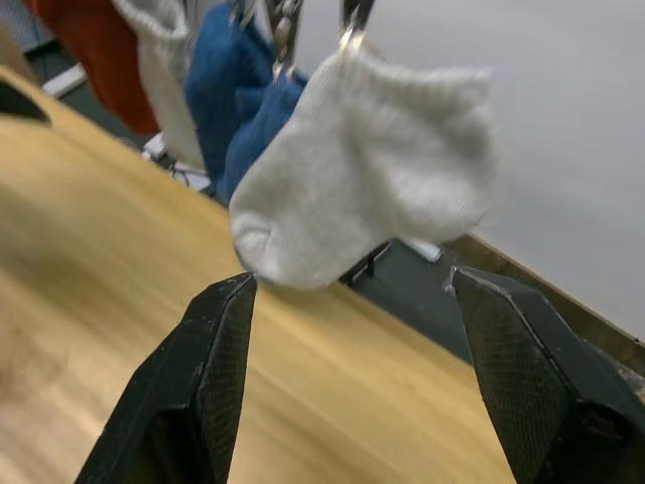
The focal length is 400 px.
From the camera's point of view, which is nearer: the surface at (11, 322) or the surface at (537, 402)? Return JSON.
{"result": "surface at (537, 402)"}
Which sits further from the lens, the surface at (149, 285) or the surface at (263, 150)? Return JSON.
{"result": "surface at (149, 285)"}
Is the surface at (37, 313) nearer the camera than the surface at (552, 319), or is it the reverse? Return JSON.
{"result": "surface at (552, 319)"}
What depth would a depth sensor at the camera report for the surface at (233, 257)? Answer in mm. Return JSON.
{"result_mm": 330}
Can you measure the surface at (552, 319) to the surface at (11, 322)? Answer in mm. Return JSON.
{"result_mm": 345}
